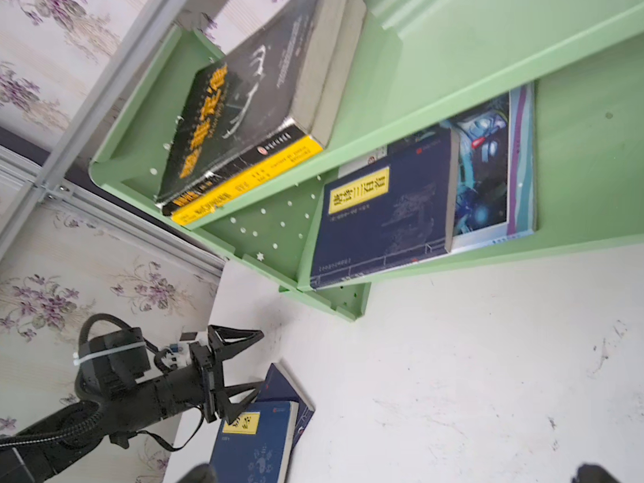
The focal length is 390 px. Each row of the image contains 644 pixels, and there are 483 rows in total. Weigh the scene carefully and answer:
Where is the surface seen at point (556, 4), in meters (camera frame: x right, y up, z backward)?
(0.102, 0.096, -0.157)

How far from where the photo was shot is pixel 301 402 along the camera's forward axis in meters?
0.59

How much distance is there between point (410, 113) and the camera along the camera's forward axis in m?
0.20

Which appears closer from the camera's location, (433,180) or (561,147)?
(561,147)

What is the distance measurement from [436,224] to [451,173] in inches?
2.06

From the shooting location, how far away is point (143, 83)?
42.6cm

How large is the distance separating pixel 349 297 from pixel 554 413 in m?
0.32

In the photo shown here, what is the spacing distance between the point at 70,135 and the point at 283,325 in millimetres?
468

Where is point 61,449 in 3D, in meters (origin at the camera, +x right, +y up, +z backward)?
(-0.284, -0.220, -0.487)

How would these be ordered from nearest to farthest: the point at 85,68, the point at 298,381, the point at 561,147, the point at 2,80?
the point at 561,147, the point at 298,381, the point at 85,68, the point at 2,80

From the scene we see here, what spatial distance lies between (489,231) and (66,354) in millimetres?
841

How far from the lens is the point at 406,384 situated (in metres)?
0.46

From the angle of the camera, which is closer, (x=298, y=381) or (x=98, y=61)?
(x=298, y=381)

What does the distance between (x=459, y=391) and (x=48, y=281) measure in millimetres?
812

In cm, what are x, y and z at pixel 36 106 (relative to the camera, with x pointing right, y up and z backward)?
(-51.2, 23.0, -84.1)

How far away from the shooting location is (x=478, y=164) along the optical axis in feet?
1.14

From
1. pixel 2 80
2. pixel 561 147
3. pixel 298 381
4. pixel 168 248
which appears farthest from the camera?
pixel 168 248

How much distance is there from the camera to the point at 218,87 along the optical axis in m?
0.40

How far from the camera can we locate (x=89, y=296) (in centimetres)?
89.4

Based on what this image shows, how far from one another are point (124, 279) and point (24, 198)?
22.0 centimetres

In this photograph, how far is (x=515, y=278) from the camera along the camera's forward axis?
40.8cm

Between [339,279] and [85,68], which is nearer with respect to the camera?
[339,279]

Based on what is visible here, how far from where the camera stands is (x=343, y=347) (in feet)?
1.89
